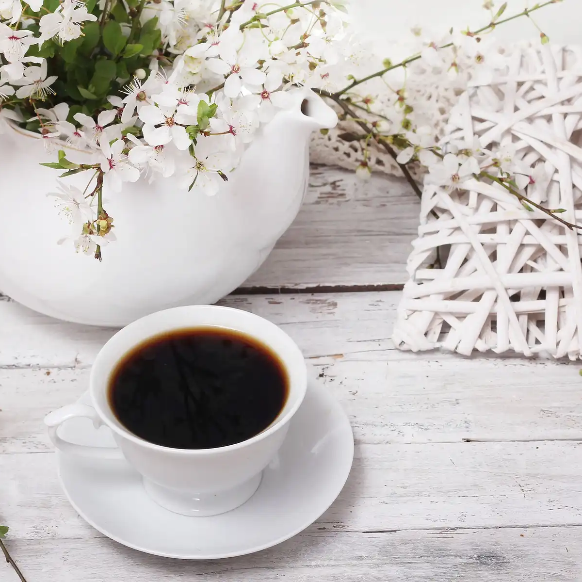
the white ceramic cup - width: 9.6 cm.
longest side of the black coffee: 8.3 cm.
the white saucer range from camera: 56.7 cm.
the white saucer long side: 12.9 cm.
